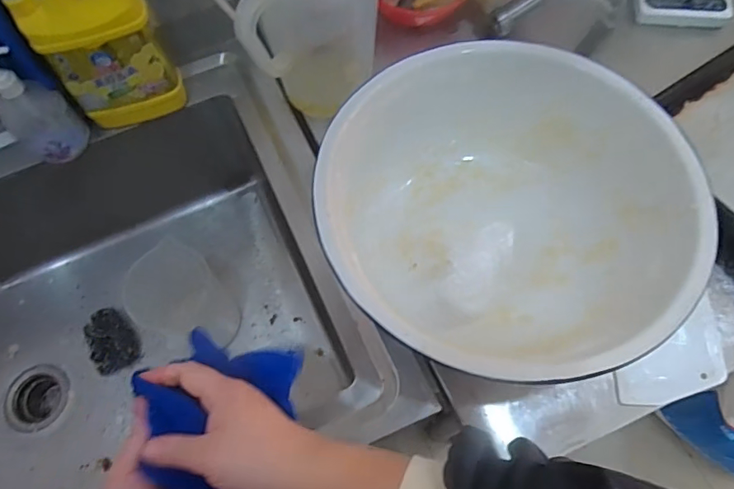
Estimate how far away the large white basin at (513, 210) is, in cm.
56.5
